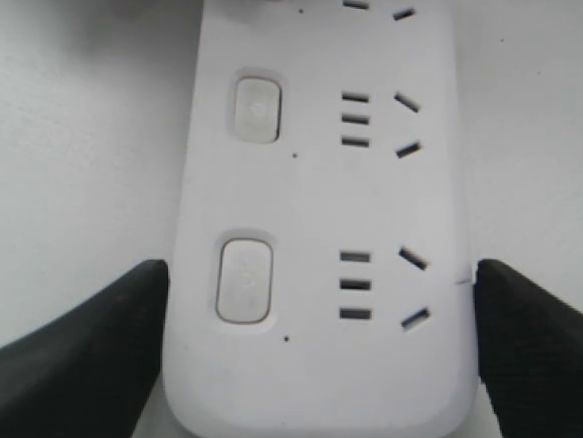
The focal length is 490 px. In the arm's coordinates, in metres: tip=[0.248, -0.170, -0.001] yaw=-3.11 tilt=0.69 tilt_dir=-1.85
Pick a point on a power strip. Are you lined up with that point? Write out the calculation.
Power strip: at (328, 336)
Spot straight below the gripper: (325, 315)
Error right in the image: about -0.003 m
Error up in the image: about -0.004 m
Image right, in the arm's axes = (cos(yaw), sin(yaw)) = (cos(-3.11), sin(-3.11)) = (-1.000, -0.032)
Image up, in the arm's axes = (-sin(yaw), cos(yaw)) = (0.032, -1.000)
Move = error right * image right + error up * image up = -0.003 * (-1.000, -0.032) + (-0.004) * (0.032, -1.000) = (0.003, 0.004) m
Goal = tip + move = (0.248, -0.170) + (0.003, 0.004) = (0.251, -0.166) m
Length of the move = sqrt(0.003^2 + 0.004^2) = 0.005 m
Lined up (within 0.02 m)? 0.005 < 0.02, so yes
